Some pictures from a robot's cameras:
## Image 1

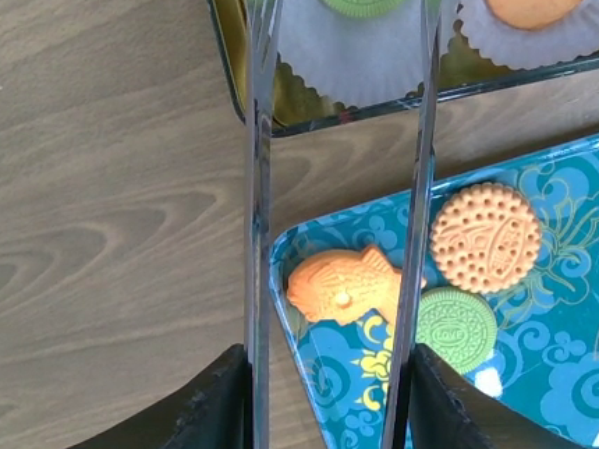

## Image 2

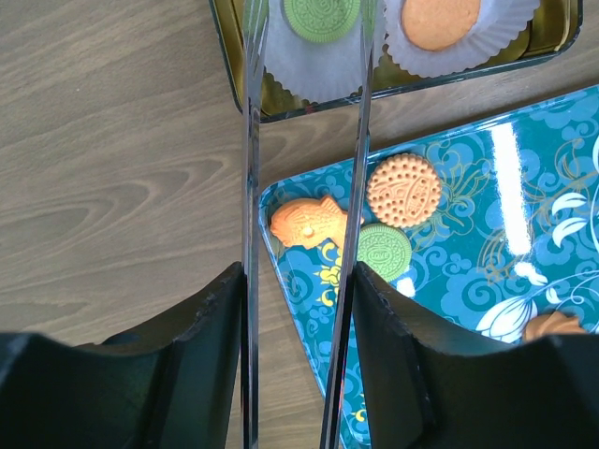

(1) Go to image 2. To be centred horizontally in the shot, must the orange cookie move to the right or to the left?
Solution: Left
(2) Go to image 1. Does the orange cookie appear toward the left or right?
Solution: Right
